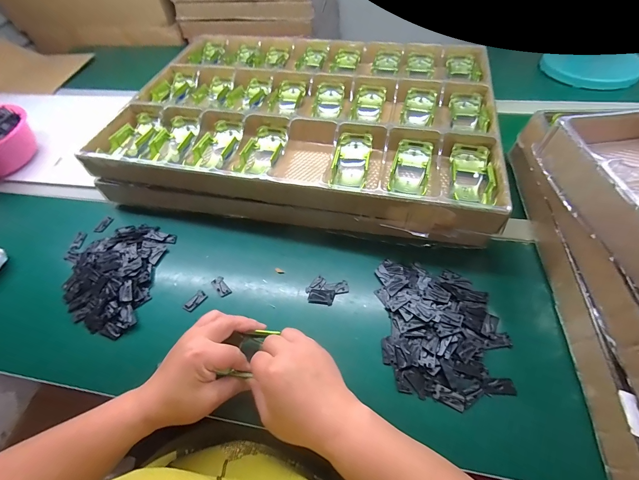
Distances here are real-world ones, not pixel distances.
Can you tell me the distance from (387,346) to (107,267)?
0.434 m

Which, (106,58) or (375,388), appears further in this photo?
(106,58)

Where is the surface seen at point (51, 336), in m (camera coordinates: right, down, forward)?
(-0.471, 0.170, 0.521)

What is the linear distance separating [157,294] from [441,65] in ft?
2.250

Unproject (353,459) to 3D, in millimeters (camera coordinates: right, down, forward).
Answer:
(30, 197, 266)

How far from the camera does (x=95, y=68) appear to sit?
34.40 inches

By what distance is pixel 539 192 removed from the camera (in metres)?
0.433

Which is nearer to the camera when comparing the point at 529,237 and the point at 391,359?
the point at 391,359

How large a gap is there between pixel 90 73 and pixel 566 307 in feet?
4.083

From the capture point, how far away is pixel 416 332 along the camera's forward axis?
37.4cm

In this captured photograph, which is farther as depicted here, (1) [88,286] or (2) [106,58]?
(2) [106,58]

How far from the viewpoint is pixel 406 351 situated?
1.199 ft

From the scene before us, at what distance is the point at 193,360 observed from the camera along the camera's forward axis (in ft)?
1.001

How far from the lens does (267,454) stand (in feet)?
1.096

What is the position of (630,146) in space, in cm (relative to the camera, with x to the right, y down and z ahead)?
(40.9, -12.3, 39.0)

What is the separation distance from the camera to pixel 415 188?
1.474ft

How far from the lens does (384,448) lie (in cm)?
27.0

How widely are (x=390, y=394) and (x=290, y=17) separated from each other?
1.022m

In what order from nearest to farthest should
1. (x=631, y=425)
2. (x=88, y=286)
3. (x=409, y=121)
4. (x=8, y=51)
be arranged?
(x=631, y=425) < (x=88, y=286) < (x=409, y=121) < (x=8, y=51)

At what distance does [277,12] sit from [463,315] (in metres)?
0.982

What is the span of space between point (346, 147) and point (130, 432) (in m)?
0.456

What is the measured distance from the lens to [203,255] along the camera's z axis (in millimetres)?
476

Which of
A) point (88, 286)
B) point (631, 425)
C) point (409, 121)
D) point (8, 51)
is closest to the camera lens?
point (631, 425)
